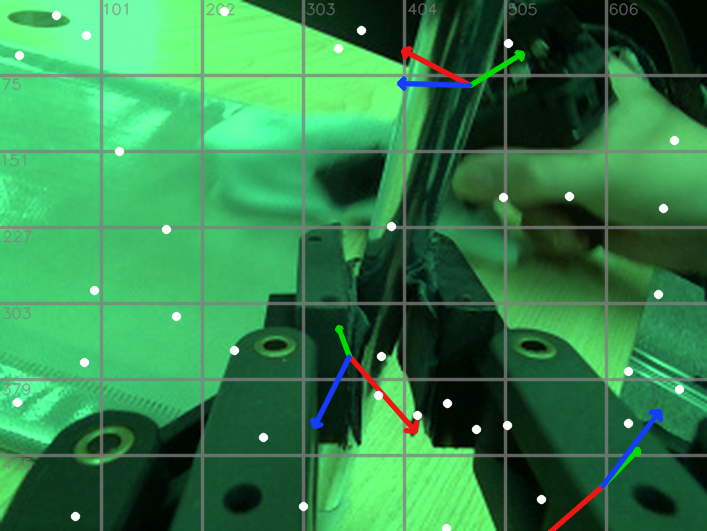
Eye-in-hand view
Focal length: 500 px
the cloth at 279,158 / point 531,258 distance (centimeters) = 15.2
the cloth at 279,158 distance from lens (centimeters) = 24.7
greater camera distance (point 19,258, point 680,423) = point 680,423
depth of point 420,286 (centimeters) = 9.0
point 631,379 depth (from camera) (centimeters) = 121.9
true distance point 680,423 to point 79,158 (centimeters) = 129.7
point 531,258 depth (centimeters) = 29.0
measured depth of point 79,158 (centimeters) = 26.6
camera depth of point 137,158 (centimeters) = 27.7
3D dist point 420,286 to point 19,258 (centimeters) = 18.8
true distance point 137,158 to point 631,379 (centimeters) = 126.1
